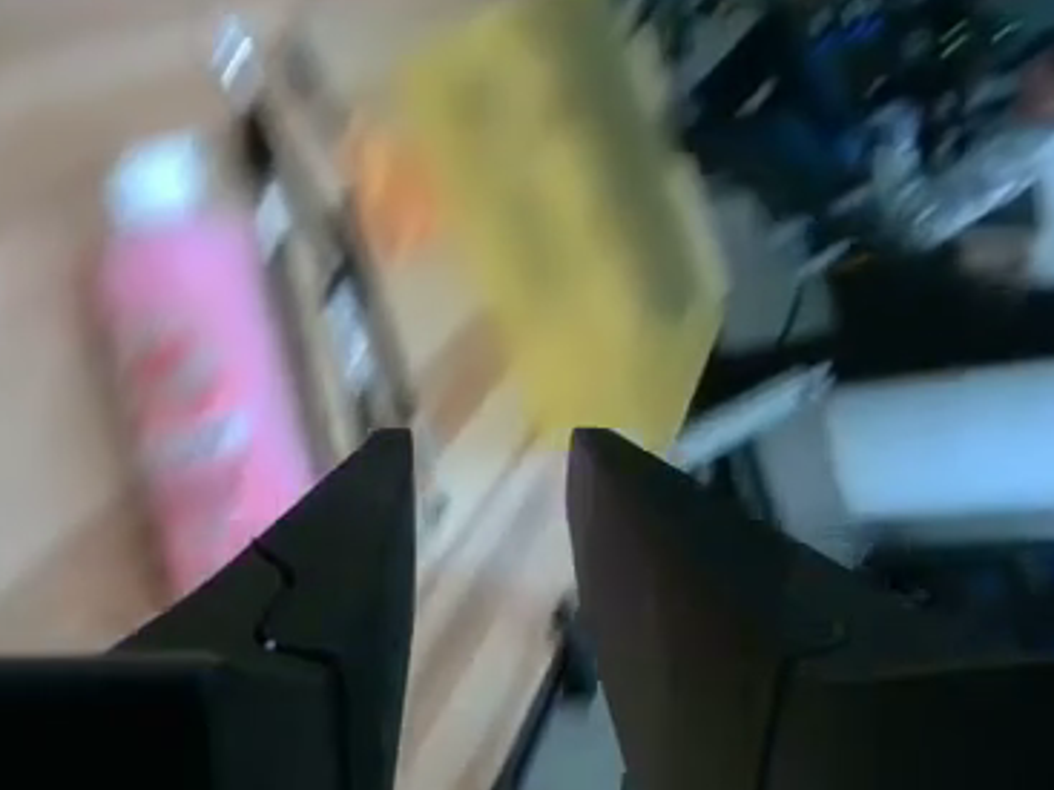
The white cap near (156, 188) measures 1.3 in across.
